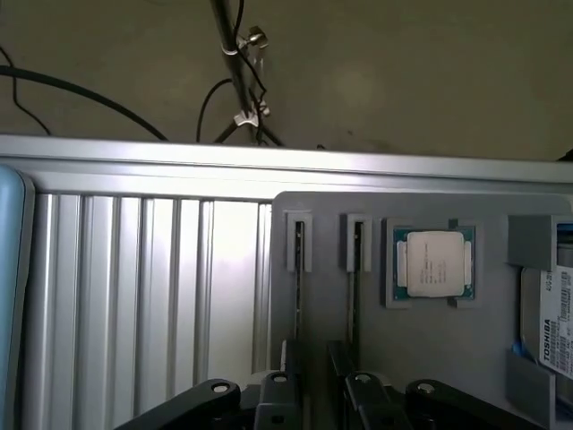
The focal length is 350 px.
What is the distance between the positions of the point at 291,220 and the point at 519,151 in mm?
1209

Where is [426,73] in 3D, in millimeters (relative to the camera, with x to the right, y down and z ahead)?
(453, -470, 1126)

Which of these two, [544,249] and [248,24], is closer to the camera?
[544,249]

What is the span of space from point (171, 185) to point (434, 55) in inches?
46.05

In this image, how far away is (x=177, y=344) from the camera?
23.7 cm

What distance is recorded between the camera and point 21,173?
8.30 inches

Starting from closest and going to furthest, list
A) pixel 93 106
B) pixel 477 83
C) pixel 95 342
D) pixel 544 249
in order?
pixel 544 249 → pixel 95 342 → pixel 93 106 → pixel 477 83

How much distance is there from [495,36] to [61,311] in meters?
1.405

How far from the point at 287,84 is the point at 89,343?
3.312 feet

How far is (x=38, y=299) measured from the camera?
23.0cm

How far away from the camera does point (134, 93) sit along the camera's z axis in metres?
1.069

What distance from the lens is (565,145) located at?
3.742ft

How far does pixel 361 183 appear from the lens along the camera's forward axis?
24.7cm

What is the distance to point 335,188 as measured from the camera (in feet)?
0.805

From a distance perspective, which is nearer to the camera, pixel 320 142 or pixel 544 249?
pixel 544 249

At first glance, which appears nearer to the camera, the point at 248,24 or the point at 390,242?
the point at 390,242

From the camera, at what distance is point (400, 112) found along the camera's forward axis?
111.5 cm

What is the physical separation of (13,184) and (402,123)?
3.576 feet

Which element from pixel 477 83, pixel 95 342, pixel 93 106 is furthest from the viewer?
pixel 477 83

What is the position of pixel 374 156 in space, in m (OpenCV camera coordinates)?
(0.062, -0.044, 0.245)

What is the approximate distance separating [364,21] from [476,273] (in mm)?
1124

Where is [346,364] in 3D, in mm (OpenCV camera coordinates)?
(20, 49, 119)

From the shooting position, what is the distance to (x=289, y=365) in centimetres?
11.3
